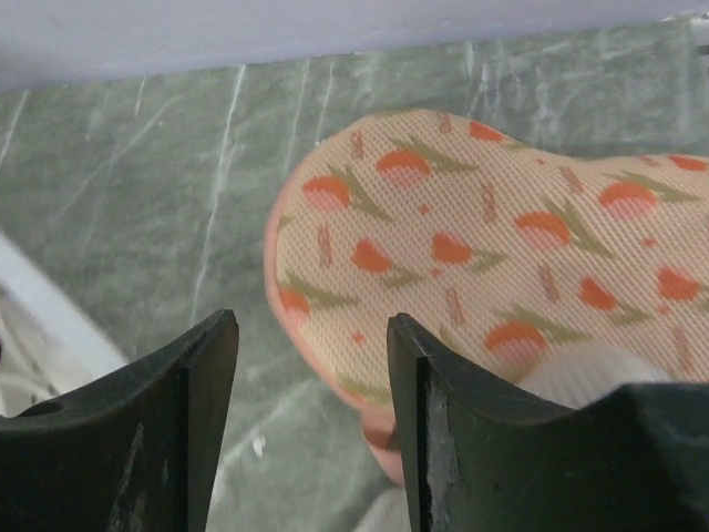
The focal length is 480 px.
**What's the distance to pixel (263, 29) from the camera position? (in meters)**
0.313 metres

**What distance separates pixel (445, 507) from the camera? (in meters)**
0.076 metres

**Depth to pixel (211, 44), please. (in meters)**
0.318 metres

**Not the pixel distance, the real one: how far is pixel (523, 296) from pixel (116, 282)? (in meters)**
0.241 metres

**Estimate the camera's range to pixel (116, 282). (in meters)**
0.294 metres

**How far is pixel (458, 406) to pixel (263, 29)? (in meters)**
0.307 metres

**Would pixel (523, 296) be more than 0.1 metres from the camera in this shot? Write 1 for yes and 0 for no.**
1

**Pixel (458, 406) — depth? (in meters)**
0.075 metres

